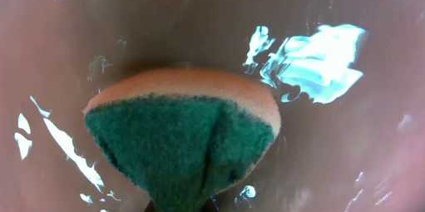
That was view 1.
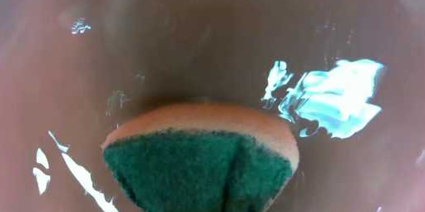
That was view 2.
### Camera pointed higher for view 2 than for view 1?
Yes

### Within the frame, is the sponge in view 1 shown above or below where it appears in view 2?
Above

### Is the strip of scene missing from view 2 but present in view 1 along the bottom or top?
Bottom

